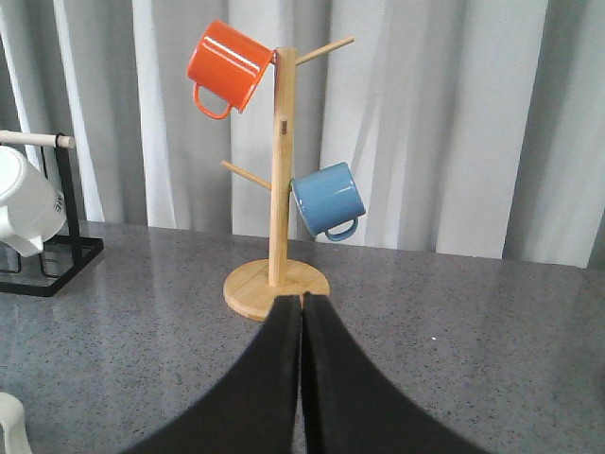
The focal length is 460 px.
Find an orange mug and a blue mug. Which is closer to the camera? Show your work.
Orange mug: at (228, 63), depth: about 45.3 cm
Blue mug: at (326, 196), depth: about 50.4 cm
Comparison: 45.3 < 50.4
Closer to the camera: orange mug
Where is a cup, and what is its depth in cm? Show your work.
Position in the image: (32, 207)
Edge pixels: (32, 165), (32, 254)
Size in the image = 254 - 165 = 89 px
Actual size: about 10.1 cm
Distance = focal length * actual size / size in the image = 460 * 10.1 / 89 = 52.2 cm
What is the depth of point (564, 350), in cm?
50.5
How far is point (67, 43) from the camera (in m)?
0.639
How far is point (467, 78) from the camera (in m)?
0.593
